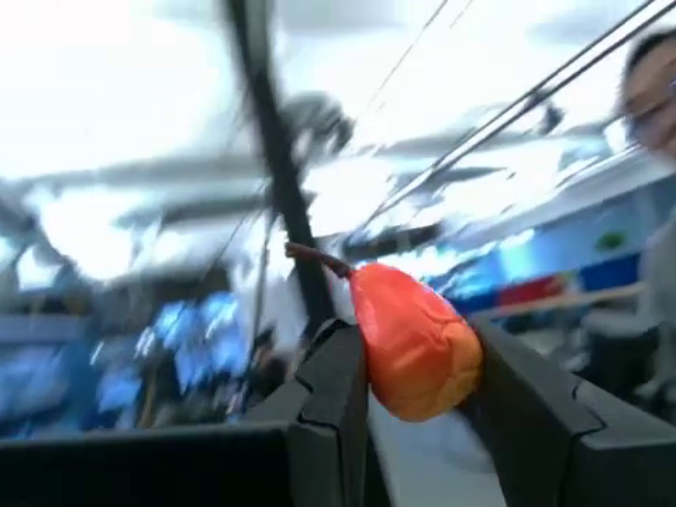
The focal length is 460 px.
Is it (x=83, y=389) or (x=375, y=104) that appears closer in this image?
(x=83, y=389)

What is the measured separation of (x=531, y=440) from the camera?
7.0 centimetres

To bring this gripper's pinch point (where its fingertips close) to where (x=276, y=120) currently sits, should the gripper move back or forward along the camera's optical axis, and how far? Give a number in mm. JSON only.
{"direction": "forward", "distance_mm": 434}

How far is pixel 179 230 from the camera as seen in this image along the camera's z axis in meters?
3.981

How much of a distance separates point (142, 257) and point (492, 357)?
4.213 metres

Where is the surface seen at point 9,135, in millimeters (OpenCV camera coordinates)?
(-2108, -758, 3136)

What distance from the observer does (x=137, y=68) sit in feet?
9.796

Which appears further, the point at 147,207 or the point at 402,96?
the point at 147,207

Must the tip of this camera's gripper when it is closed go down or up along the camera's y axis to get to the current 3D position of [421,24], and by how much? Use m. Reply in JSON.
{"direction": "up", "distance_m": 1.521}

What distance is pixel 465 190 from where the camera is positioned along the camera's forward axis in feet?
13.746

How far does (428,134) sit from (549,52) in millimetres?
1094

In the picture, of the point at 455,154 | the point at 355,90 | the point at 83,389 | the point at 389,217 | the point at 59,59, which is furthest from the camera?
the point at 389,217

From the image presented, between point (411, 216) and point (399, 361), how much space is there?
4385mm

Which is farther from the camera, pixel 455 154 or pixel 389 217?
pixel 389 217

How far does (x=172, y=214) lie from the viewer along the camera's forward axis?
13.376 feet

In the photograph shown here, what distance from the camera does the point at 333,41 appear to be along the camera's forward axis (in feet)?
9.676

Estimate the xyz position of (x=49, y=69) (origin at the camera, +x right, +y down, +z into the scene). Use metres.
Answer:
(-1.688, -1.084, 2.850)

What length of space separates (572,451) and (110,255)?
424.4 centimetres

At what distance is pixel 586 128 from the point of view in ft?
12.475

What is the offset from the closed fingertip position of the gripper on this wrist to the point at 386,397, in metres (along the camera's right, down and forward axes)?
(-0.011, 0.009, -0.017)

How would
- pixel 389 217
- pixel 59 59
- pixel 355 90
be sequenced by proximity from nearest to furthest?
pixel 59 59 → pixel 355 90 → pixel 389 217

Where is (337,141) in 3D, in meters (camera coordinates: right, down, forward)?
(0.005, -0.903, 3.708)

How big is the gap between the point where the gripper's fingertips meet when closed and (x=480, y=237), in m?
4.484

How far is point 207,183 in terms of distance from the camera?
3960 mm

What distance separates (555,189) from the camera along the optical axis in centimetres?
408.2

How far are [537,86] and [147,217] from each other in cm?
338.1

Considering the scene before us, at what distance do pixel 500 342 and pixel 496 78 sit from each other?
3.799 meters
